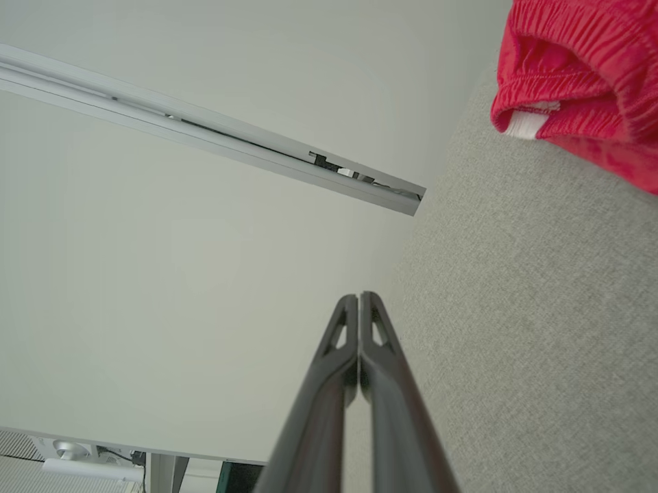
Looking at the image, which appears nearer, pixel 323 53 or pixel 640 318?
pixel 640 318

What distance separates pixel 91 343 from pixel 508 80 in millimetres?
926

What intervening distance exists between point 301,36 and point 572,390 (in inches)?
25.06

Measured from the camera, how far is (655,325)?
11.8 cm

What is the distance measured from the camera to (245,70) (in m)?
0.606

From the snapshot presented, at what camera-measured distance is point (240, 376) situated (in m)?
0.861

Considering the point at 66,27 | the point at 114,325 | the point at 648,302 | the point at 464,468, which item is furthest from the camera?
the point at 114,325

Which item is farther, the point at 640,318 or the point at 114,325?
the point at 114,325

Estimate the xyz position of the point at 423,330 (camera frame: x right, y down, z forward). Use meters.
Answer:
(0.082, 0.073, 0.286)

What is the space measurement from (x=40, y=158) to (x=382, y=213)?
62.3 centimetres

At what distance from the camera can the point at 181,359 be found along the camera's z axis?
0.820 m

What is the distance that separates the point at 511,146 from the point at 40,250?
82.0cm

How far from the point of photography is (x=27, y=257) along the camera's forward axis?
2.236 feet

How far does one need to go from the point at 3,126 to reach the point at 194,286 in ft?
1.339

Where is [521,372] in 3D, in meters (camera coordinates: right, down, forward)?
(0.105, 0.068, 0.172)

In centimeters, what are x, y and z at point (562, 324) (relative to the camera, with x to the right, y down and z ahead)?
(11.7, 3.9, 15.8)

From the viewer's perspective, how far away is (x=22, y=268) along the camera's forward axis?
2.259 feet

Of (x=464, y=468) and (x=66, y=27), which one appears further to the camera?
(x=66, y=27)

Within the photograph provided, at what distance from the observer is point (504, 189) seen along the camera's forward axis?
241mm

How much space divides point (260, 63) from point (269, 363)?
65.9 cm

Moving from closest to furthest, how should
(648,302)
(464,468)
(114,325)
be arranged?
(648,302)
(464,468)
(114,325)

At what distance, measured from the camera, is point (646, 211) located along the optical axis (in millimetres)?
137

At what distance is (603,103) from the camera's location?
0.460 feet
